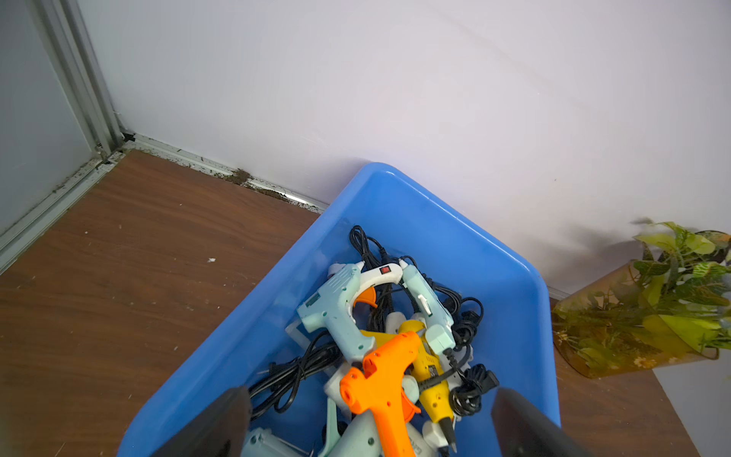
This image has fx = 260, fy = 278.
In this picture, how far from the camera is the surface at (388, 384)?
23.4 cm
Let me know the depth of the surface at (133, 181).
35.1 cm
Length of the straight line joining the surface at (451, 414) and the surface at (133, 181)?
48.1 cm
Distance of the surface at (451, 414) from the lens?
26.0 cm
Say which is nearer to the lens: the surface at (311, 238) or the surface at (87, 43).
the surface at (311, 238)
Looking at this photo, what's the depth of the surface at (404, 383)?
25.4 cm
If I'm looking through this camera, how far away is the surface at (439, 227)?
39.6 cm
